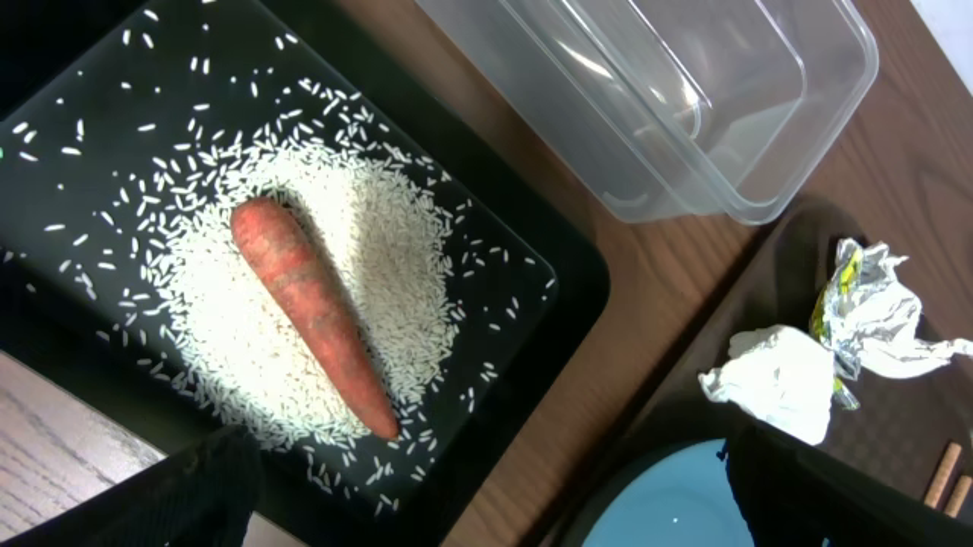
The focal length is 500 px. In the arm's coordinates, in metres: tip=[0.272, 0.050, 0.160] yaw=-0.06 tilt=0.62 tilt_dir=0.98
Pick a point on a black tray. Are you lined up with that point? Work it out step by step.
Black tray: at (49, 319)
Going straight down, the gripper lands at: (376, 360)
Offset right in the image ≈ -0.137 m
Offset up in the image ≈ 0.019 m
Image right, in the arm's axes = (cos(yaw), sin(yaw)) = (cos(-0.06), sin(-0.06)) = (0.998, -0.060)
Image up, in the arm's axes = (-sin(yaw), cos(yaw)) = (0.060, 0.998)
Move = offset right × image right + offset up × image up = -0.137 × (0.998, -0.060) + 0.019 × (0.060, 0.998) = (-0.136, 0.027) m
Target = tip + move = (0.272, 0.050) + (-0.136, 0.027) = (0.136, 0.077) m
Distance to move = √((-0.136)² + 0.027²) = 0.139 m
Lined up (within 0.02 m)? 0.139 ≥ 0.02, so no
